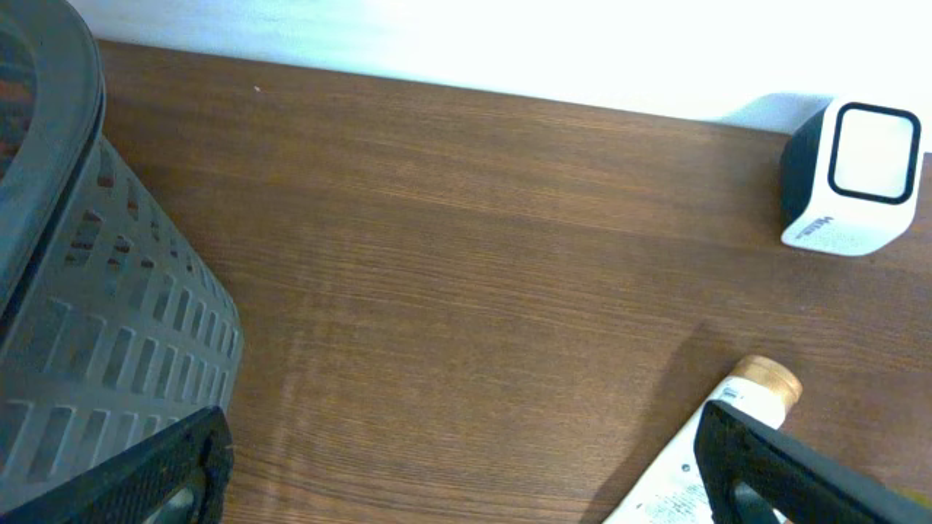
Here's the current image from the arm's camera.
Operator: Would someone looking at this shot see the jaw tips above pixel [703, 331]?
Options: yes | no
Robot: no
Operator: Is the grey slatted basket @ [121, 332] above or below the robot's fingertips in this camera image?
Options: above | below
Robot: above
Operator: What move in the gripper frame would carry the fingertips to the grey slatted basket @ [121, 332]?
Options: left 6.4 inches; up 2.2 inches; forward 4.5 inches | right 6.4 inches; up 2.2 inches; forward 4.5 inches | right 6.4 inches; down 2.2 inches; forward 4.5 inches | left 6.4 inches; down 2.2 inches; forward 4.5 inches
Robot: left 6.4 inches; down 2.2 inches; forward 4.5 inches
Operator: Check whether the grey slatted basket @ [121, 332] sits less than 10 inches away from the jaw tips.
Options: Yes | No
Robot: Yes
